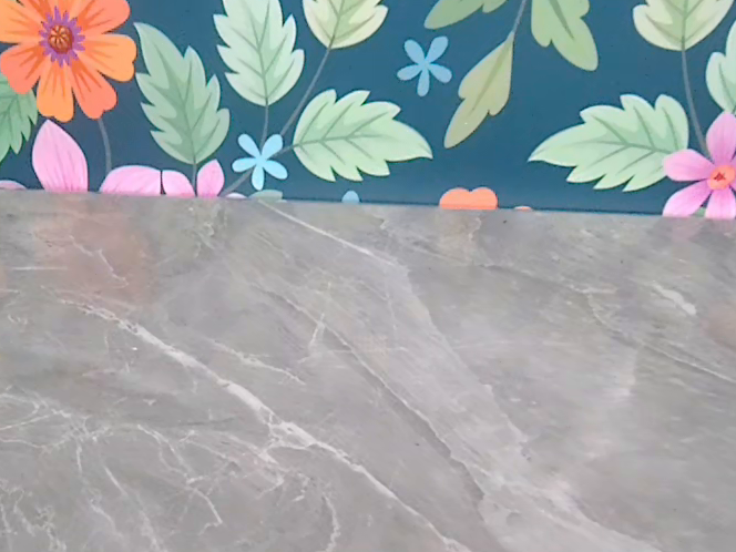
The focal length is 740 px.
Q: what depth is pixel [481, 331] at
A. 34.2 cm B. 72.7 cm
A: A. 34.2 cm
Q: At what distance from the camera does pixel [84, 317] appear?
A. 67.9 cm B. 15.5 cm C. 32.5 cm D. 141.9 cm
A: C. 32.5 cm
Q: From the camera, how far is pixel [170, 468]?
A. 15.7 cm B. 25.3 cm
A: B. 25.3 cm
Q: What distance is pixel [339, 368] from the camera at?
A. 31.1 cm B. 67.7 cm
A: A. 31.1 cm
